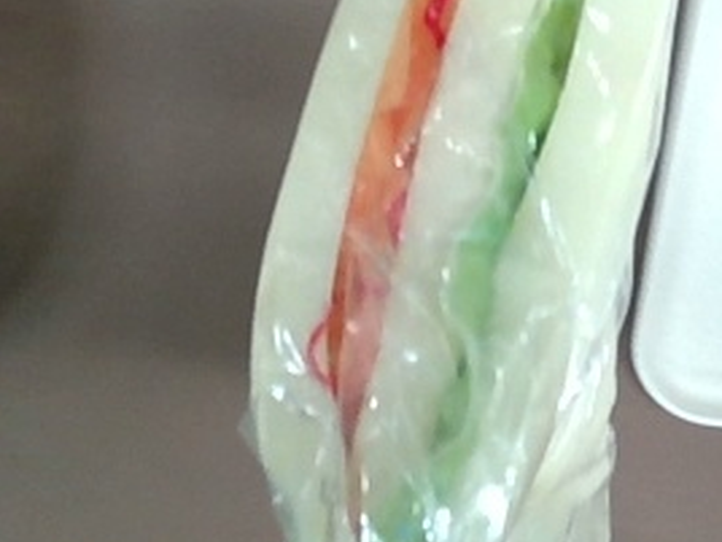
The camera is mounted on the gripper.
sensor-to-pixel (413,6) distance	0.153 m
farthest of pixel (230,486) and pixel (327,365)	pixel (230,486)
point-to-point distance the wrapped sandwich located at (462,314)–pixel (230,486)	0.337 m
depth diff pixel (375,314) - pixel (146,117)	-0.263 m
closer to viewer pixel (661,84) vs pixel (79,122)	pixel (661,84)
